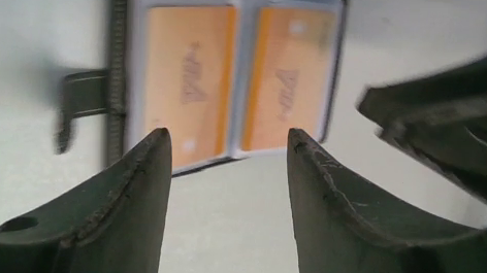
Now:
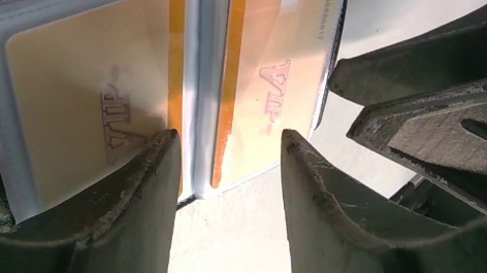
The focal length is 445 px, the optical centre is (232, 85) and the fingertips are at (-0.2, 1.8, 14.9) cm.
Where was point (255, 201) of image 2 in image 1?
[275, 181]
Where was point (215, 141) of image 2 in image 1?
[245, 115]
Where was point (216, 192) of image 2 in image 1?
[246, 154]
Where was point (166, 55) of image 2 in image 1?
[223, 45]
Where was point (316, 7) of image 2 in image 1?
[315, 37]
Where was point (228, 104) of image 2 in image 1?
[255, 89]
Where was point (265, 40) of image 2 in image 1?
[280, 51]
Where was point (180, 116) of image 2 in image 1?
[227, 88]
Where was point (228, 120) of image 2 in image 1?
[255, 100]
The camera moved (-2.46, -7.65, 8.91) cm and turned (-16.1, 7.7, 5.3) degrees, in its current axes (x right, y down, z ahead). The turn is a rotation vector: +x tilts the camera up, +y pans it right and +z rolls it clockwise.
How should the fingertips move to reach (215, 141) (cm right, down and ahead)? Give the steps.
In image 1: (245, 115)
Lens distortion: small
Corrected for the turn = (245, 115) rotated by (16.1, -7.7, -5.3) degrees = (181, -10)
Disparity in y = -10 - 141 = -151 px
Pixels from centre = -10 - 85 = -95 px
Depth = (focal length * move down - pixels from centre * move ahead) / disparity = (445 * (-7.65) - (-95) * 8.91) / (-151) = (-3404.25 - (-846.45)) / (-151) = -2557.8 / (-151) = 16.9 cm
Right of the camera = (x - centre x) * depth / focal length = (215 - 232) * 16.9 / 445 = -0.6 cm
Down from the camera = (y - centre y) * depth / focal length = (141 - 85) * 16.9 / 445 = 2.1 cm
From the fingertips = (right, down, depth) - fingertips = (-0.6, 2.1, 16.9) - (-0.2, 1.8, 14.9) = (-0.4, 0.3, 2.0) cm
Is that point where the fingertips would close? maybe
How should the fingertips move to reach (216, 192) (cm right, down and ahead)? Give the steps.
In image 1: (246, 154)
Lens distortion: small
Corrected for the turn = (246, 154) rotated by (16.1, -7.7, -5.3) degrees = (186, 29)
Disparity in y = 29 - 192 = -163 px
Pixels from centre = 29 - 85 = -56 px
Depth = (focal length * move down - pixels from centre * move ahead) / disparity = (445 * (-7.65) - (-56) * 8.91) / (-163) = (-3404.25 - (-498.96)) / (-163) = -2905.29 / (-163) = 17.8 cm
Right of the camera = (x - centre x) * depth / focal length = (216 - 232) * 17.8 / 445 = -0.6 cm
Down from the camera = (y - centre y) * depth / focal length = (192 - 85) * 17.8 / 445 = 4.3 cm
From the fingertips = (right, down, depth) - fingertips = (-0.6, 4.3, 17.8) - (-0.2, 1.8, 14.9) = (-0.4, 2.5, 2.9) cm
Is that point where the fingertips would close? no
